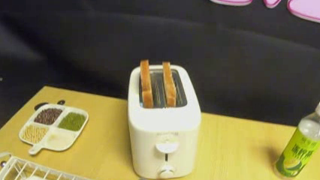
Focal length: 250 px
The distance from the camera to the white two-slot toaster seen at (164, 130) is 387 mm.
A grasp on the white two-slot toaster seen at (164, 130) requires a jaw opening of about 119 mm.
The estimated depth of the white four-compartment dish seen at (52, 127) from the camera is 558 mm.
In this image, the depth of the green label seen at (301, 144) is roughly 421 mm.
